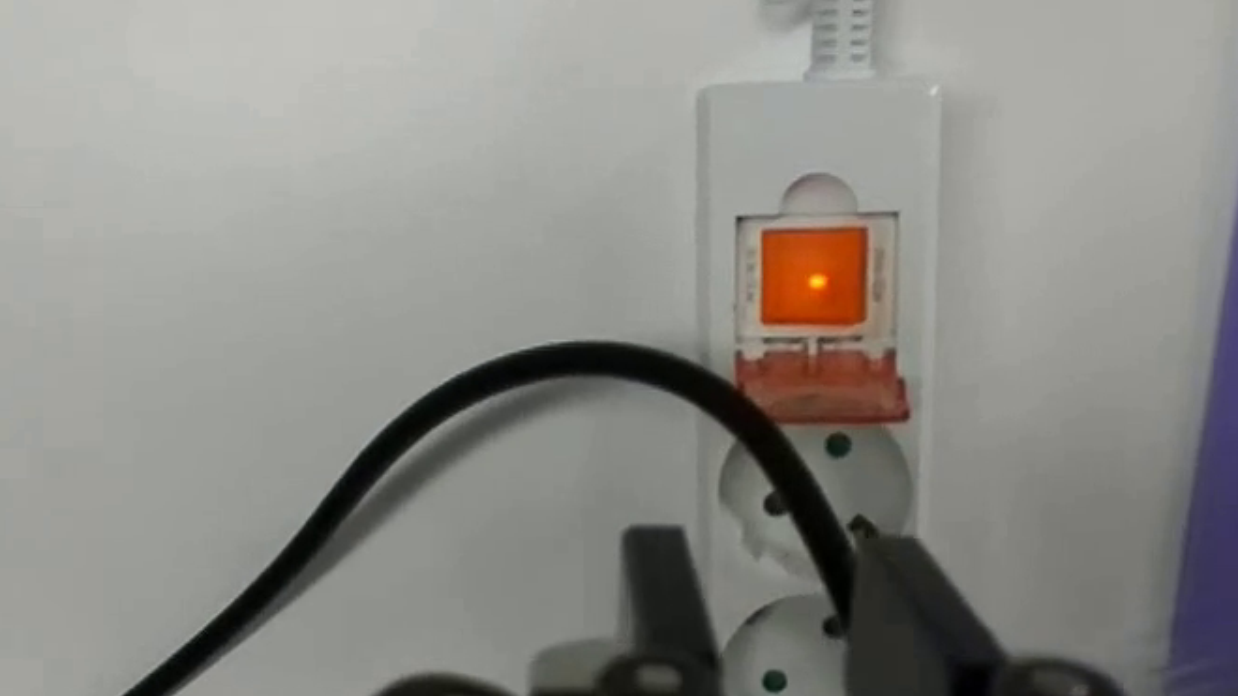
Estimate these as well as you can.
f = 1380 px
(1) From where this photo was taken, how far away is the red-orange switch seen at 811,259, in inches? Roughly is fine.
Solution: approx. 11 in
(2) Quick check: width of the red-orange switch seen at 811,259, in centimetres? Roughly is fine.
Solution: approx. 2 cm
